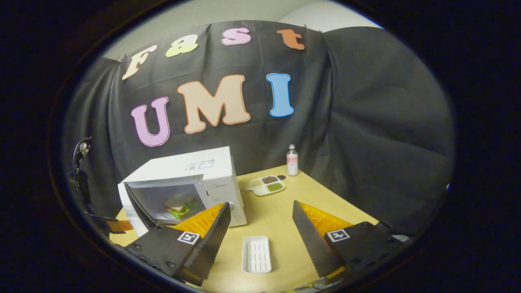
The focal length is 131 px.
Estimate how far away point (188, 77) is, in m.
0.508
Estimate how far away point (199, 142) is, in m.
0.642
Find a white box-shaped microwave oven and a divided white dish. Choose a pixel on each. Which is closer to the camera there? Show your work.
White box-shaped microwave oven: at (191, 179), depth ≈ 30.2 cm
Divided white dish: at (267, 185), depth ≈ 61.9 cm
Depths: 30.2 < 61.9
Answer: white box-shaped microwave oven
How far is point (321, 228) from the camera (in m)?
0.078
